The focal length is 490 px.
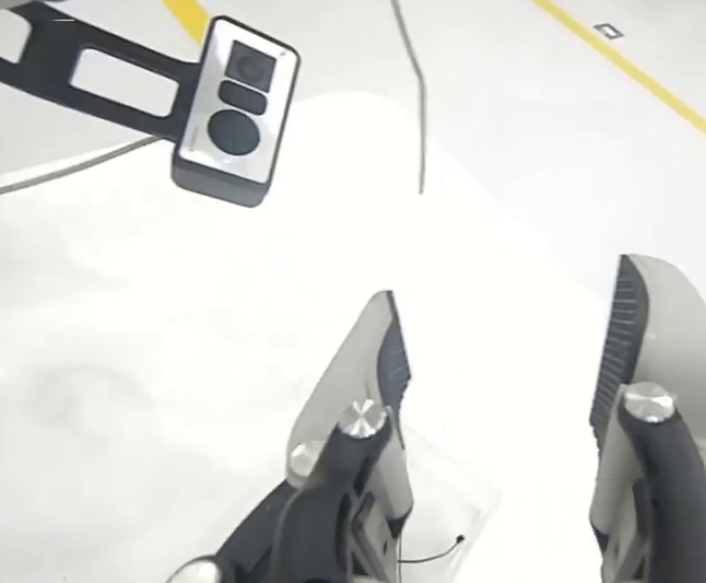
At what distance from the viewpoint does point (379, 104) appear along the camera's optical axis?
585mm

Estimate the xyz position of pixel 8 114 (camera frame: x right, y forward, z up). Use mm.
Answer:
(-843, 1610, 463)

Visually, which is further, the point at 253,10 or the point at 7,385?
the point at 253,10

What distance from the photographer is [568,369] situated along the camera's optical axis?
38.4cm

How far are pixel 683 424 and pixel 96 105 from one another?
23.2 cm

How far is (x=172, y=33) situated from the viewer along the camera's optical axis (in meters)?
1.863

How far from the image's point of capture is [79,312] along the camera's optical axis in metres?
0.410

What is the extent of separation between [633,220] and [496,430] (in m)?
1.375

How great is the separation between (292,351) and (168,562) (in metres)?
0.142

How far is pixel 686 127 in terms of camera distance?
170.2cm

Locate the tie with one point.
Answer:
[423, 135]

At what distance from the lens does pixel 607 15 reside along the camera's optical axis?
2.186 metres

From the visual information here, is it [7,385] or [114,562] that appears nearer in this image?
[114,562]

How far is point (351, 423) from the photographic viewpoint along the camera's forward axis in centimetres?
9.0

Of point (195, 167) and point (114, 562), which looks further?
point (114, 562)

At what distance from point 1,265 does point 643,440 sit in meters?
0.460

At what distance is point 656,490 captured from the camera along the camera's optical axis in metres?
0.059

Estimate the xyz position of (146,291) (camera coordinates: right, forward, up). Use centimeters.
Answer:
(-14.0, 42.1, 0.0)
